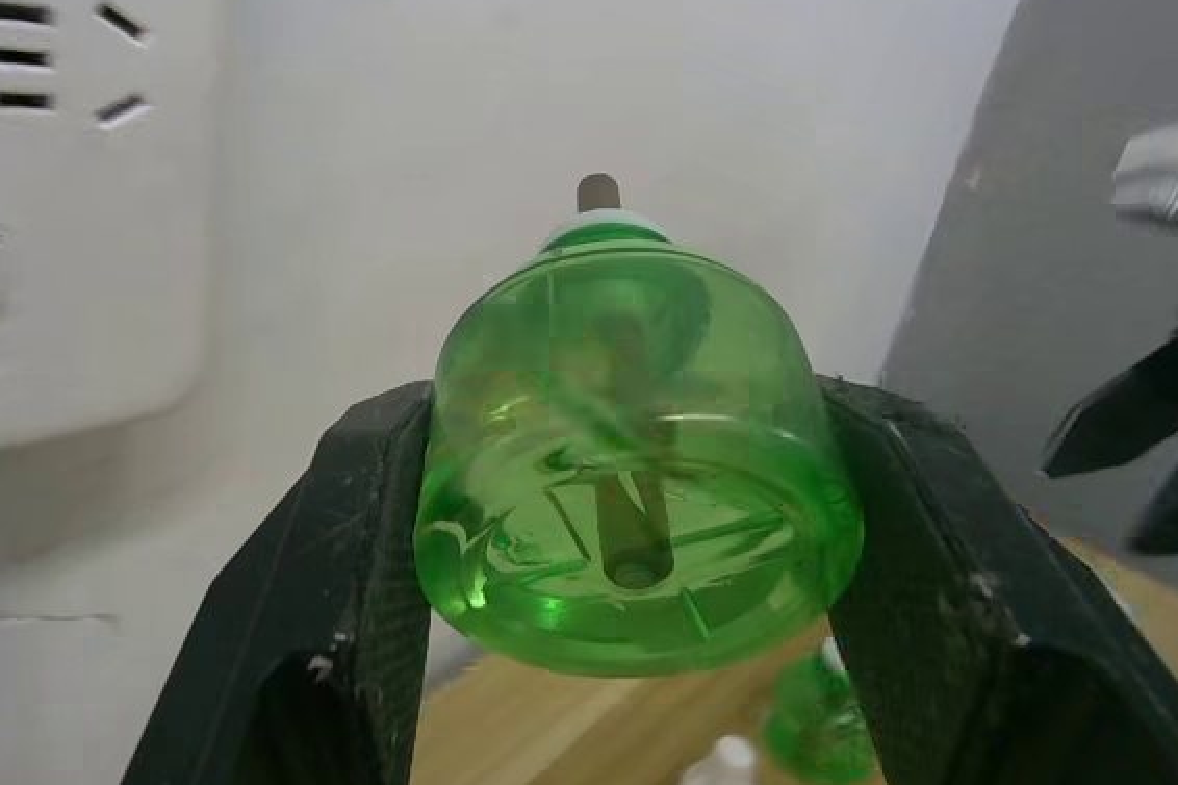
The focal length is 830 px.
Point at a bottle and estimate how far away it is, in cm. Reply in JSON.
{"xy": [639, 509], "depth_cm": 7.7}
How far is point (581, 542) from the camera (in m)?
0.081
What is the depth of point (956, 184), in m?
0.648
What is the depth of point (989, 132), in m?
0.623
